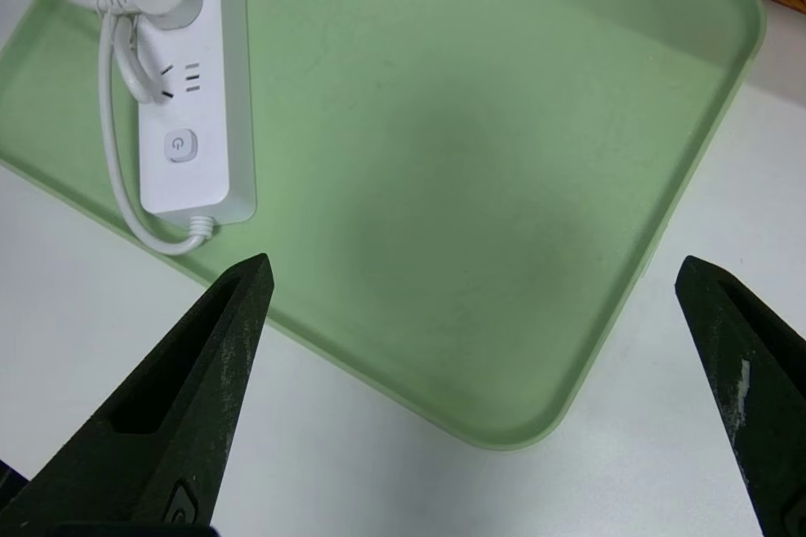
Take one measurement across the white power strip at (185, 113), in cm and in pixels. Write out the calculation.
Real size ≈ 5.5 cm
Endpoints: (138, 116), (249, 111)
Apparent size = √((249 − 138)² + (116 − 111)²) = 111 px
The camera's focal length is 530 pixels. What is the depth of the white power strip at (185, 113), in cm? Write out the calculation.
Distance = focal length × real size / apparent size = 530 × 5.5 / 111 = 26.3 cm
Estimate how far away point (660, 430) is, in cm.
24.8
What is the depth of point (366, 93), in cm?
28.8
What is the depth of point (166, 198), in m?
0.262
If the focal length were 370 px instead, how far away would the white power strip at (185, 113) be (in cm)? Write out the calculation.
Distance = focal length × real size / apparent size = 370 × 5.5 / 111 = 18.3 cm
